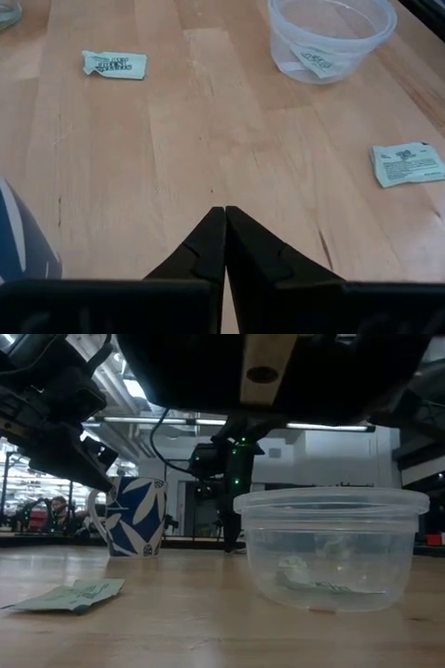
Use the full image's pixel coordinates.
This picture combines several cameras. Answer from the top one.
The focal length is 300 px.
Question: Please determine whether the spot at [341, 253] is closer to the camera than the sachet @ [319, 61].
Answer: Yes

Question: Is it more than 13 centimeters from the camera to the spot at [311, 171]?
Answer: Yes

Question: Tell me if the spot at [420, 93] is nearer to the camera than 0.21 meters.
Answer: No

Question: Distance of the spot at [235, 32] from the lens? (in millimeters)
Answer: Roughly 324 millimeters.

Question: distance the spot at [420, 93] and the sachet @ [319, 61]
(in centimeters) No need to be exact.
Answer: They're about 11 centimeters apart.

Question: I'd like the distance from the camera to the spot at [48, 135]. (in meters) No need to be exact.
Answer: It's roughly 0.22 meters from the lens.

